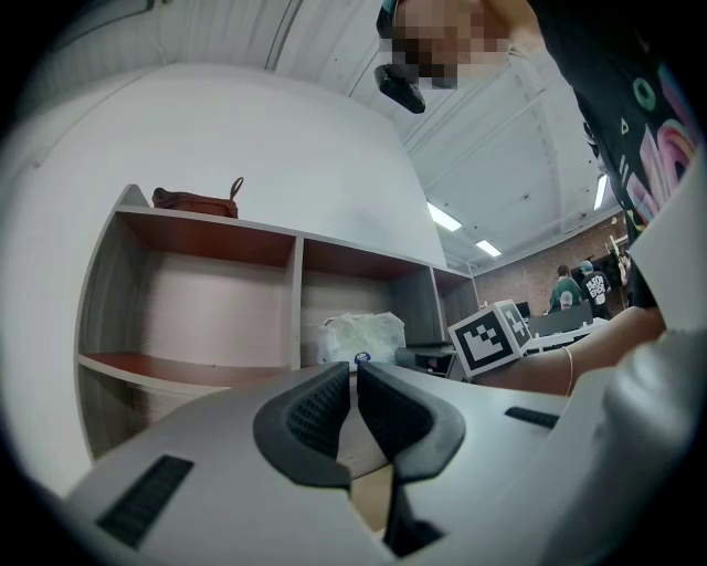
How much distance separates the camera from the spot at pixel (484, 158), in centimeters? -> about 120.9 centimeters
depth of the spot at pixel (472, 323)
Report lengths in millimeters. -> about 175 millimeters
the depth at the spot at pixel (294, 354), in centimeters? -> about 20.0 centimeters
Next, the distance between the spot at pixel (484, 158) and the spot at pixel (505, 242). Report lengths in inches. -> about 78.4 inches
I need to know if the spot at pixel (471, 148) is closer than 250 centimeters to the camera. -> yes
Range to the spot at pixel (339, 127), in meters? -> about 0.660 meters
